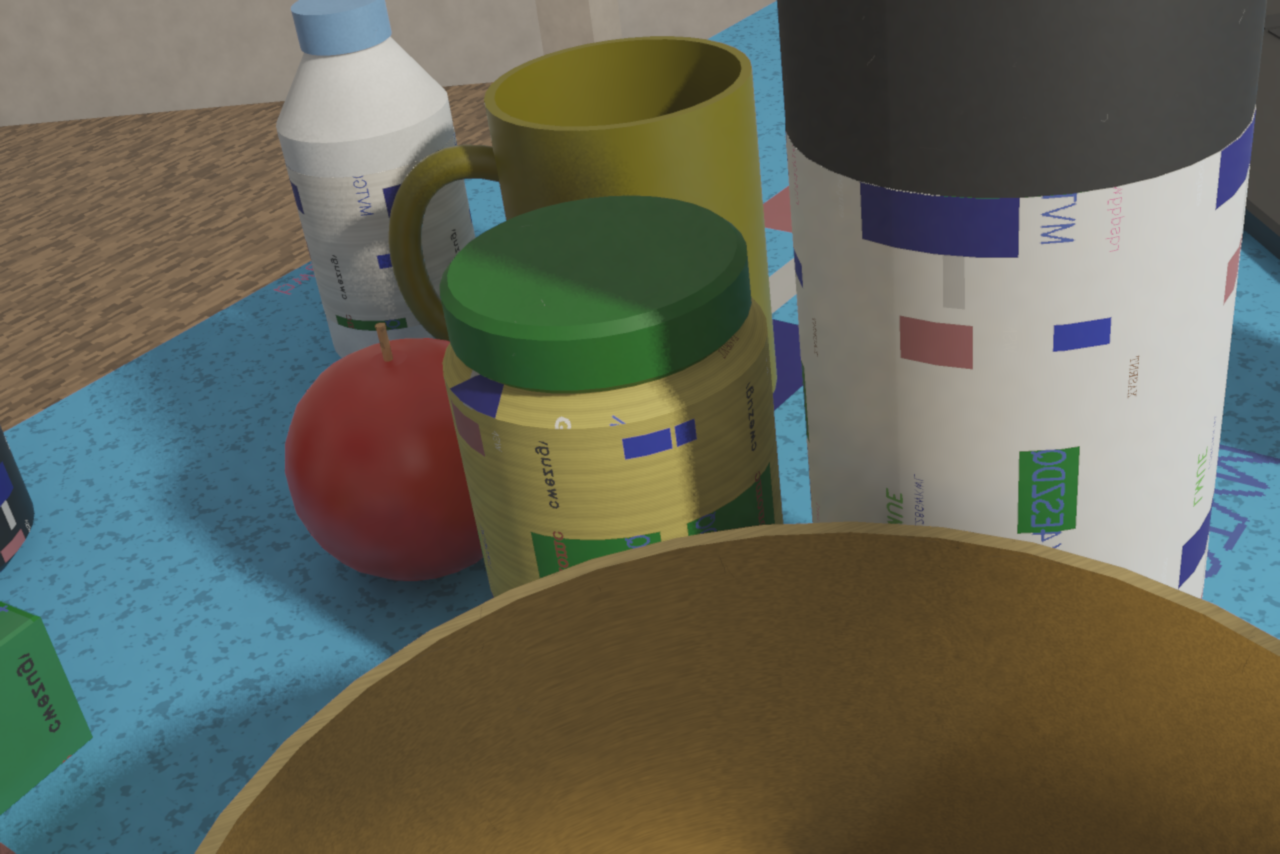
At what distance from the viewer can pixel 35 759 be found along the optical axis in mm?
349

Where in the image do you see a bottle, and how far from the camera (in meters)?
(361,164), 0.468 meters

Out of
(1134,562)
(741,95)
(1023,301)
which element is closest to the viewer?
(1023,301)

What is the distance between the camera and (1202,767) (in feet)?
0.743

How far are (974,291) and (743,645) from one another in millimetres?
74

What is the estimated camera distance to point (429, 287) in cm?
44.8

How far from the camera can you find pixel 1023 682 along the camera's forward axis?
24.5 cm

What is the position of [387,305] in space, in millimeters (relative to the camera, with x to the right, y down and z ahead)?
(-86, -41, 495)

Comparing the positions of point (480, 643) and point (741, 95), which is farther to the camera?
point (741, 95)

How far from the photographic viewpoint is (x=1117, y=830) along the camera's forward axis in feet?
0.811

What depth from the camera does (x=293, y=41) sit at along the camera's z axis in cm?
288.3

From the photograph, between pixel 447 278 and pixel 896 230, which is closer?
pixel 896 230

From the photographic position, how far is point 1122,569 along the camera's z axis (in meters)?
0.225

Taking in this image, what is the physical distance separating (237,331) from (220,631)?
0.600ft

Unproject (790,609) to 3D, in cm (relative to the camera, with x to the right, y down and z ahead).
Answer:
(2.6, 3.1, 25.1)

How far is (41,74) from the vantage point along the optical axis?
2964mm

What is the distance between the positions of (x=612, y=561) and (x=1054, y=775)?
0.085 m

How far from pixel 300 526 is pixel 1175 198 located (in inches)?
11.33
